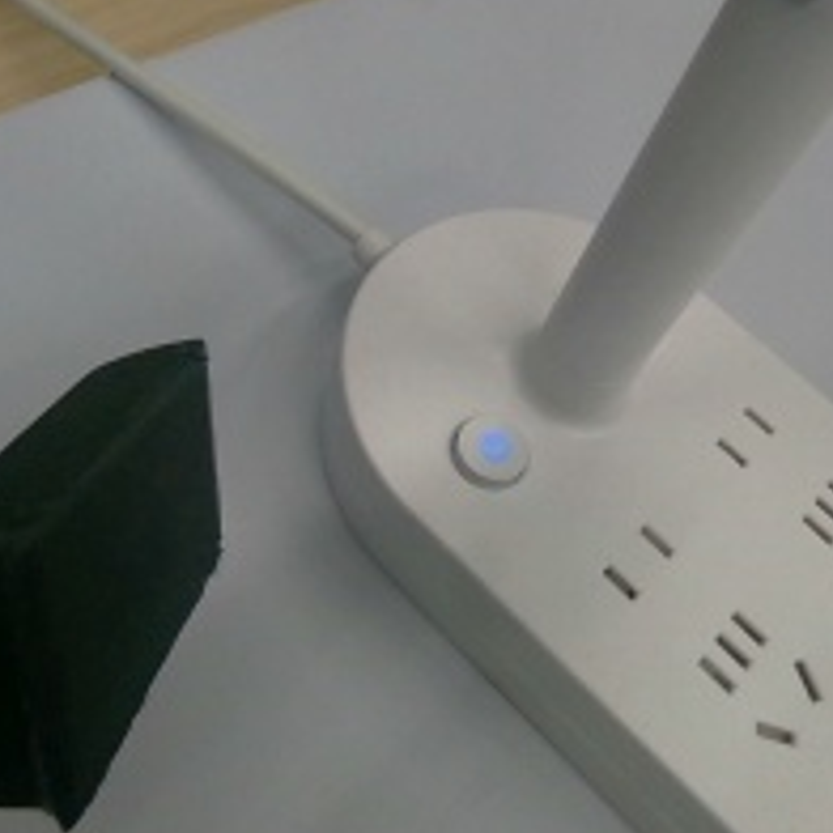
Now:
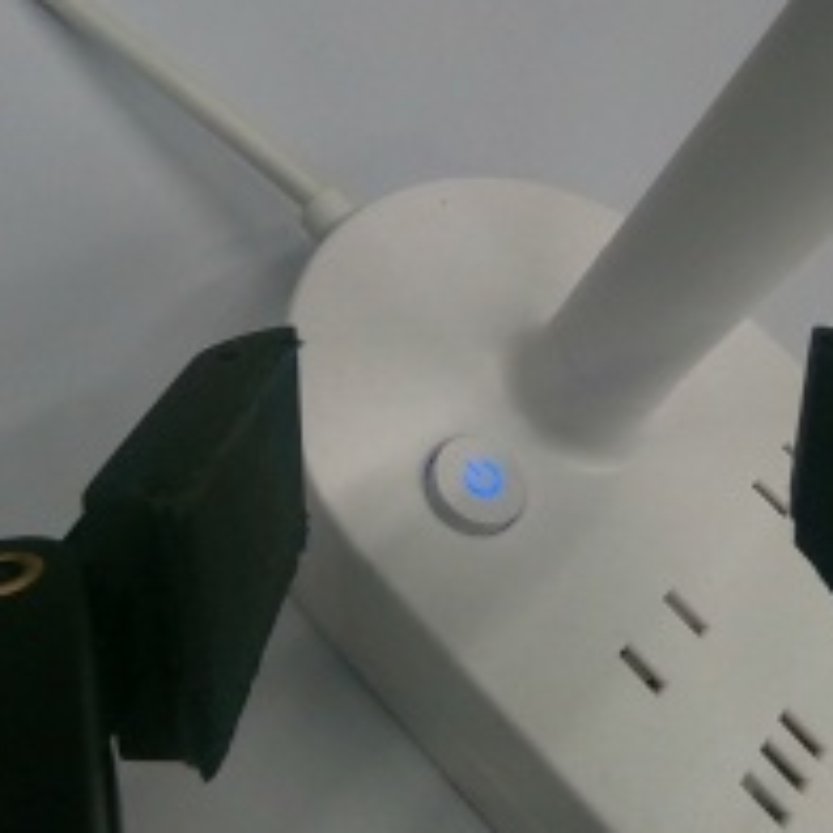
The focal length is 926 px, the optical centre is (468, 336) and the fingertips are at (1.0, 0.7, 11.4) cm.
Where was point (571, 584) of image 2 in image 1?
[566, 522]
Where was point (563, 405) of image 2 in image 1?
[555, 386]
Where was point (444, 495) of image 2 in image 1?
[466, 460]
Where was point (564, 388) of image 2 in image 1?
[554, 371]
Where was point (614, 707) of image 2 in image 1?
[598, 611]
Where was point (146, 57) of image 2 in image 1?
[222, 132]
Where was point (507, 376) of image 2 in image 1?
[514, 367]
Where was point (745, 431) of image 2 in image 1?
[712, 397]
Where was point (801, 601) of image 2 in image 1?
[756, 530]
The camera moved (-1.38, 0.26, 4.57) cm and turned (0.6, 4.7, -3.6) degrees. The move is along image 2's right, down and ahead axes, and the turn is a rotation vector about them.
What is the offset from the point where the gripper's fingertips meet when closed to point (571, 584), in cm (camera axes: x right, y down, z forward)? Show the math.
Same point in image 1: (566, 522)
Lens distortion: small
With the camera's turn undone = (566, 522) rotated by (-0.6, -4.7, 3.6) degrees = (478, 535)
Disparity in x = 478 - 571 = -93 px
Pixels from centre = 478 - 468 = 10 px
Depth = (focal length · move right - pixels from centre · move ahead) / disparity = (926 · (-1.38) - 10 · 4.57) / (-93) = (-1277.88 - 45.7) / (-93) = -1323.58 / (-93) = 14.2 cm
Right of the camera = (x - centre x) · depth / focal length = (571 - 468) · 14.2 / 926 = 1.6 cm
Down from the camera = (y - centre y) · depth / focal length = (584 - 336) · 14.2 / 926 = 3.8 cm
From the fingertips = (right, down, depth) - fingertips = (1.6, 3.8, 14.2) - (1.0, 0.7, 11.4) = (0.6, 3.1, 2.8) cm
Between the fingers? no
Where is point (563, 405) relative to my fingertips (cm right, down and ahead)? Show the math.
Same point in image 1: (555, 386)
Lens distortion: small
With the camera's turn undone = (555, 386) rotated by (-0.6, -4.7, 3.6) degrees = (475, 398)
Disparity in x = 475 - 563 = -88 px
Pixels from centre = 475 - 468 = 7 px
Depth = (focal length · move right - pixels from centre · move ahead) / disparity = (926 · (-1.38) - 7 · 4.57) / (-88) = (-1277.88 - 31.99) / (-88) = -1309.87 / (-88) = 14.9 cm
Right of the camera = (x - centre x) · depth / focal length = (563 - 468) · 14.9 / 926 = 1.5 cm
Down from the camera = (y - centre y) · depth / focal length = (405 - 336) · 14.9 / 926 = 1.1 cm
From the fingertips = (right, down, depth) - fingertips = (1.5, 1.1, 14.9) - (1.0, 0.7, 11.4) = (0.5, 0.4, 3.5) cm
Between the fingers? no
